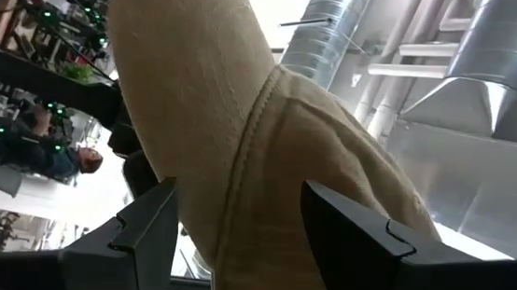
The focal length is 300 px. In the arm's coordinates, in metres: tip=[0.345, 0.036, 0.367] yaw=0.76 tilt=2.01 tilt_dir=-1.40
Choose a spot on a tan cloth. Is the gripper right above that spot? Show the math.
Tan cloth: pixel (230, 132)
Spot straight below the gripper: (251, 196)
Offset right in the picture ~ -0.001 m
Offset up in the picture ~ -0.024 m (as if seen from straight overhead; perspective puts the point's pixel above the landing spot)
Picture right, in the arm's axes = (cos(yaw), sin(yaw)) = (cos(0.76), sin(0.76)) = (0.725, 0.689)
Picture up, in the arm's axes = (-sin(yaw), cos(yaw)) = (-0.689, 0.725)
Move = offset right * picture right + offset up * picture up = -0.001 * (0.725, 0.689) + (-0.024) * (-0.689, 0.725) = (0.016, -0.018) m
New position = tip + move = (0.345, 0.036) + (0.016, -0.018) = (0.361, 0.018) m
Distance to move = sqrt(0.016**2 + (-0.018)**2) = 0.024 m
Lined up (within 0.02 m)? 0.024 >= 0.02, so no
